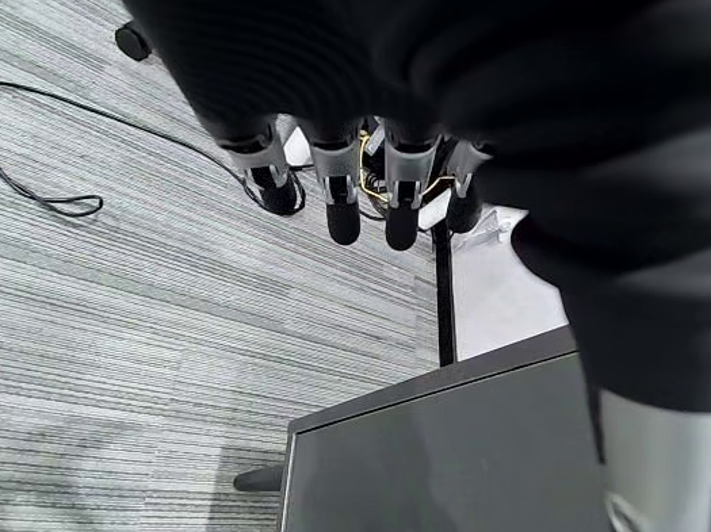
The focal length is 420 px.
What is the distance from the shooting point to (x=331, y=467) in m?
0.370

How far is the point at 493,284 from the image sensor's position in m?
0.851

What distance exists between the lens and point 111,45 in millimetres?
777

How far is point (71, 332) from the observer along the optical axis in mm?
571

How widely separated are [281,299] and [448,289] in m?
0.396

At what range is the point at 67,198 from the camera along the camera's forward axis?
0.583 metres

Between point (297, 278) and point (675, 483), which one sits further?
point (297, 278)

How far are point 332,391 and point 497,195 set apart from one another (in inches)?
28.96

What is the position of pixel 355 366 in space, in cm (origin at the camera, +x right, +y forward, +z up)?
(-0.2, 81.0, -19.8)

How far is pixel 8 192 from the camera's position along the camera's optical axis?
23.59 inches

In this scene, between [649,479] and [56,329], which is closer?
[649,479]

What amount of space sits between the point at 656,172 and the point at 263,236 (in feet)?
2.578

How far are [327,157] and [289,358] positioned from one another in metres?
0.649

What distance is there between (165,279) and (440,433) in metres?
0.532

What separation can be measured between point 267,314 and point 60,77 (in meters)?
0.481

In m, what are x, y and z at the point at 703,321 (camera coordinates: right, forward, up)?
(0.045, 0.051, -0.007)

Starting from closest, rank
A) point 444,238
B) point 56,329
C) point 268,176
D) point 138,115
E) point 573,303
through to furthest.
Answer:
point 573,303, point 268,176, point 56,329, point 138,115, point 444,238

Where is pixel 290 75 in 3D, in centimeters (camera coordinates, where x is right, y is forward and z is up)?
(-1.1, 7.4, 3.2)

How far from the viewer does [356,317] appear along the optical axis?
2.819 ft

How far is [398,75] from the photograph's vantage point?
6.5 centimetres

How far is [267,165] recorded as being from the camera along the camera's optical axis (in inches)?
5.21

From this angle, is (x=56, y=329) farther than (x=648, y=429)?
Yes

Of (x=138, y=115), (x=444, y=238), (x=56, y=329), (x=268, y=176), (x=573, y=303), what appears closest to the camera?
(x=573, y=303)
